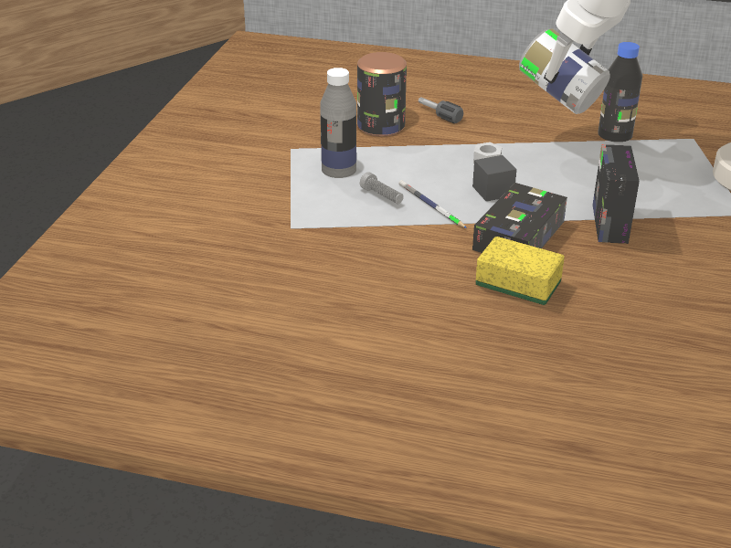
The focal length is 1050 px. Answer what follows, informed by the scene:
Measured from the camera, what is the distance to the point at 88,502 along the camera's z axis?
204.0 centimetres

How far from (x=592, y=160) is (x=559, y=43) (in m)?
0.23

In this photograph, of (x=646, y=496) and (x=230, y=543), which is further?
(x=230, y=543)

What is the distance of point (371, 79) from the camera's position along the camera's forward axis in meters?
1.55

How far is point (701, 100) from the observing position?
1.72 metres

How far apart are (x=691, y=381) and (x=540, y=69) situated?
1.731 feet

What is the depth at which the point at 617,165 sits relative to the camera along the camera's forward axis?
1341 mm

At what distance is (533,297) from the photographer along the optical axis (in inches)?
49.49

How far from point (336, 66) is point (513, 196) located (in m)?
0.57

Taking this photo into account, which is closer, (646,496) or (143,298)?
(646,496)

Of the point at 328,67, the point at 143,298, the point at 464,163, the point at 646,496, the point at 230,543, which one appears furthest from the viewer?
the point at 230,543

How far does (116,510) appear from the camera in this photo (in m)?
2.02

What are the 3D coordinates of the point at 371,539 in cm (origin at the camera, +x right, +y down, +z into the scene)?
(1.1, 49.8, 196.8)

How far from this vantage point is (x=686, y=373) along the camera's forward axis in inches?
45.40

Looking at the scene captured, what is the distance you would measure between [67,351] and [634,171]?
726mm

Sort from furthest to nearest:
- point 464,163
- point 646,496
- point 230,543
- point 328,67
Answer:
point 230,543 → point 328,67 → point 464,163 → point 646,496

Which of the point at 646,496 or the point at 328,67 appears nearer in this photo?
the point at 646,496

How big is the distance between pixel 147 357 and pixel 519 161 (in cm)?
65.5

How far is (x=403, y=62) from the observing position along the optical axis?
5.145 ft

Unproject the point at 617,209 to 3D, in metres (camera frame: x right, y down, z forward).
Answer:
(0.321, -0.082, 1.336)

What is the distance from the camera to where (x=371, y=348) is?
1186mm

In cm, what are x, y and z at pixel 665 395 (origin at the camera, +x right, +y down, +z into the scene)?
(32.1, 13.0, 112.2)

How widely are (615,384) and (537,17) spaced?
93.4 cm
